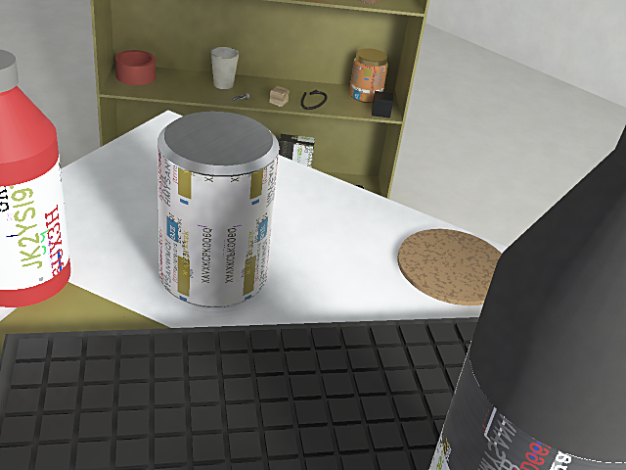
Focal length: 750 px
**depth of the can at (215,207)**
44.4 centimeters

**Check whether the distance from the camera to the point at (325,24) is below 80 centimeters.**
no

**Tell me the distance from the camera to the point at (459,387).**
28.4 centimeters

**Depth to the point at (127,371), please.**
42.2 centimeters

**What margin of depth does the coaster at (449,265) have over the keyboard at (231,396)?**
14.0 centimeters

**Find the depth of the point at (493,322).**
25.0 centimeters

